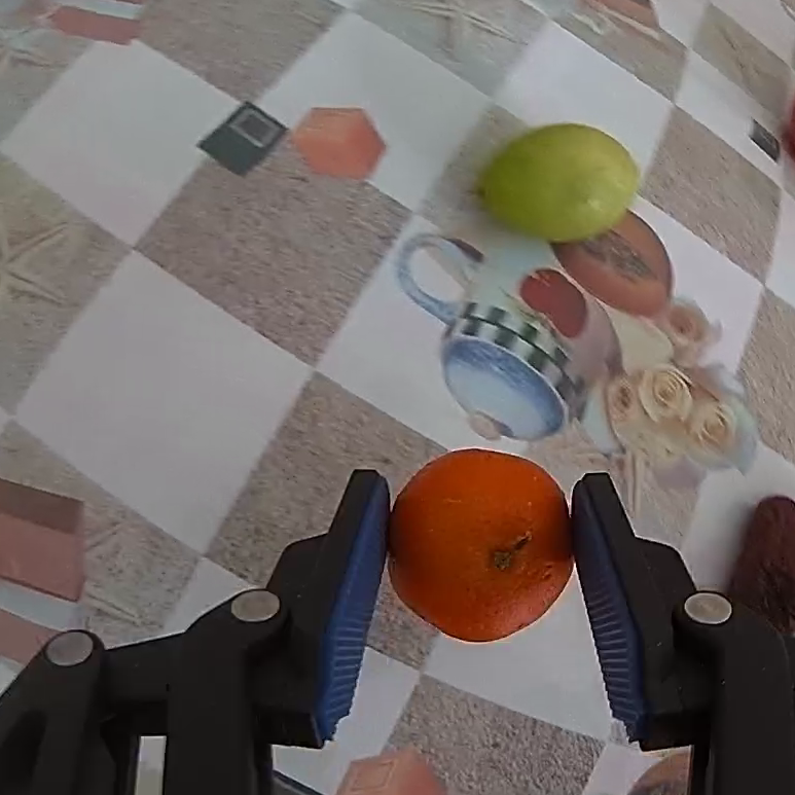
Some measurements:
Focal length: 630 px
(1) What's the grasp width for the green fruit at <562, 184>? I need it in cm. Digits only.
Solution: 5
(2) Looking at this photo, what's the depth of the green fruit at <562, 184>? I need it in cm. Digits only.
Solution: 19
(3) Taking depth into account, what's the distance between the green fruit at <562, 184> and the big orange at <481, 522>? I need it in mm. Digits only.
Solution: 116
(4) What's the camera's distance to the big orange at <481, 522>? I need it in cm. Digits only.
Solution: 11
